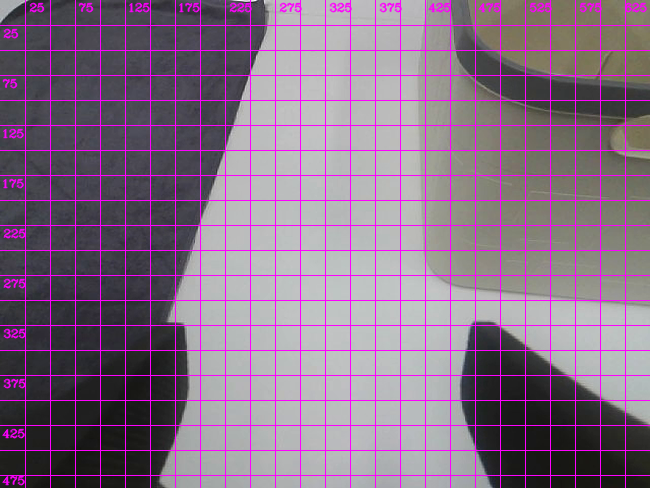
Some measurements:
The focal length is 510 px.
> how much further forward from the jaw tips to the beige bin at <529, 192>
roughly 195 mm
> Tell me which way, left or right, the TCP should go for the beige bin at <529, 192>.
right
